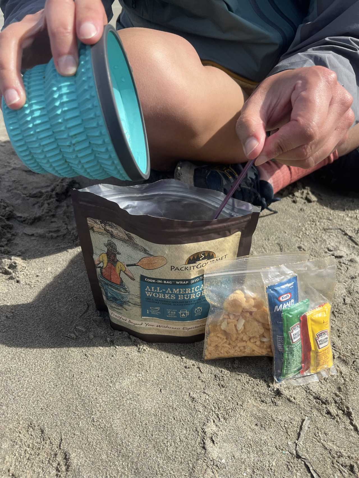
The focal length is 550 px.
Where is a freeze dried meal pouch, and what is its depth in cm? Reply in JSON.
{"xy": [157, 252], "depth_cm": 53.6}
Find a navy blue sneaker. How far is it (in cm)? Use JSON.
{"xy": [226, 181], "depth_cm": 71.0}
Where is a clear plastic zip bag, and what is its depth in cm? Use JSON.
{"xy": [300, 319], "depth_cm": 53.5}
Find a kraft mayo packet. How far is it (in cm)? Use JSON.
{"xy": [275, 310], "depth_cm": 52.9}
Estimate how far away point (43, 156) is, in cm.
47.8
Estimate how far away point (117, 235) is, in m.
0.548
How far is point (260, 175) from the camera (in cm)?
75.0
